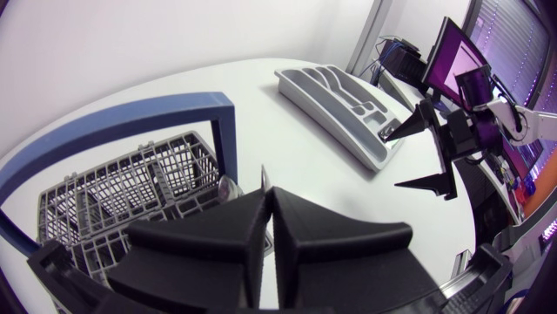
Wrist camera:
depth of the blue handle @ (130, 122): 2.7 in
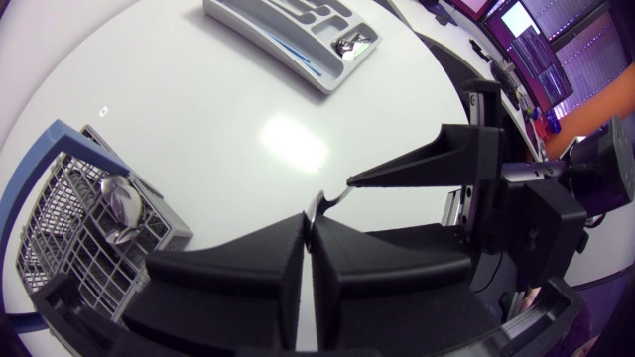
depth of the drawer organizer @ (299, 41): 15.7 in
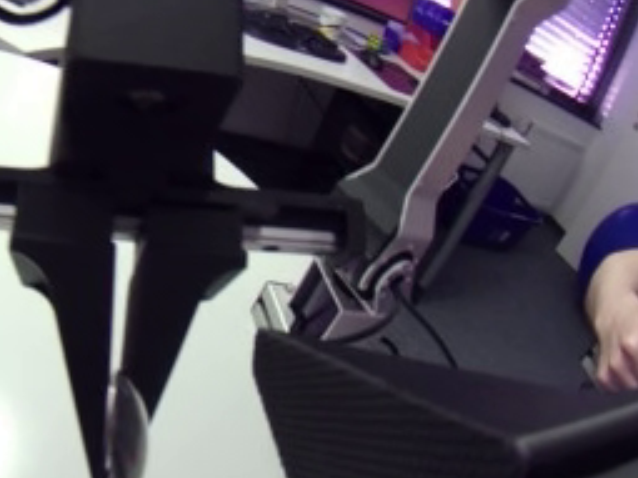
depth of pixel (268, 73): 90.2 in
